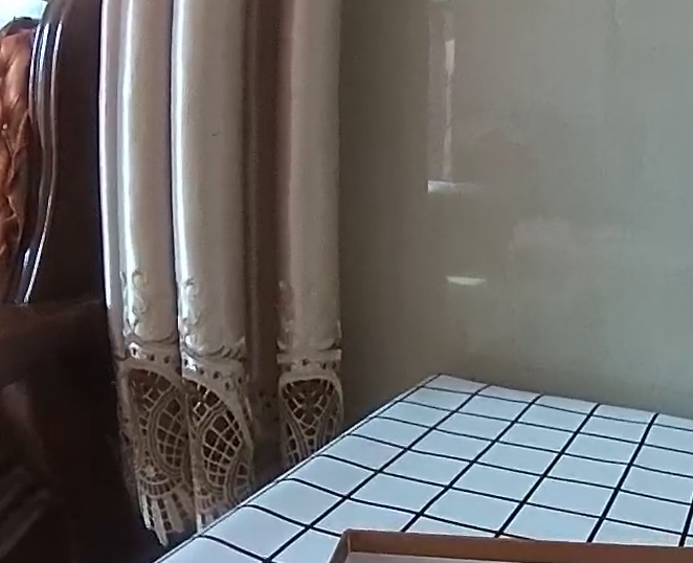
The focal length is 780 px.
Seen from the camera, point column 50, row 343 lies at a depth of 67 cm.
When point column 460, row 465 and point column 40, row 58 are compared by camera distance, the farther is point column 40, row 58.
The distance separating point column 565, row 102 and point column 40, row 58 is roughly 49 cm.
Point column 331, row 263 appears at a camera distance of 66 cm.
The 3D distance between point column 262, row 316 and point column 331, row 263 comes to 7 cm.
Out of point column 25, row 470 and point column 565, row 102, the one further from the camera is point column 25, row 470.
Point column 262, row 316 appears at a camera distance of 66 cm.
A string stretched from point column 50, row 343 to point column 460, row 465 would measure 39 cm.
